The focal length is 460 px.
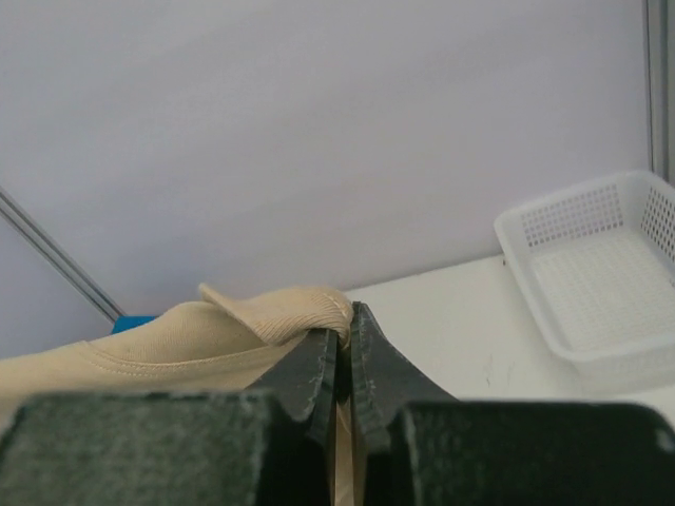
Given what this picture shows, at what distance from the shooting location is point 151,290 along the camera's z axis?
43.10 inches

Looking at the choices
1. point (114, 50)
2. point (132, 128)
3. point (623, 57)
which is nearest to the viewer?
point (623, 57)

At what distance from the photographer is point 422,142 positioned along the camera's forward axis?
0.77 m

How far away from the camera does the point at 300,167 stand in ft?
2.73

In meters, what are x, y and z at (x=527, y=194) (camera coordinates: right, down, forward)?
(0.342, -0.107, 0.809)

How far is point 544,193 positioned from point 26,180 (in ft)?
3.29

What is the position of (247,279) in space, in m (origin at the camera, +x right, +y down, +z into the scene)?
(-0.202, 0.058, 1.028)

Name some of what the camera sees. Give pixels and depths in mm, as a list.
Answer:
- basket [640, 269]: 700 mm

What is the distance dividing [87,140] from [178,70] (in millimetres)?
247

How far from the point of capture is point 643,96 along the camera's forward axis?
68.2 centimetres

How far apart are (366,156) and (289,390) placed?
753 mm

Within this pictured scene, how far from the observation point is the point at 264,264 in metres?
0.99

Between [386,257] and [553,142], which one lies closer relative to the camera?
[553,142]

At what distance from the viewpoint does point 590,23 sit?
2.081 ft

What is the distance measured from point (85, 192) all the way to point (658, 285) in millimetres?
1038

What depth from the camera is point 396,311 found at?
86.9 cm

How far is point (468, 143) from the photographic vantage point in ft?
2.51

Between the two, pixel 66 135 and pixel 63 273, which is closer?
pixel 66 135
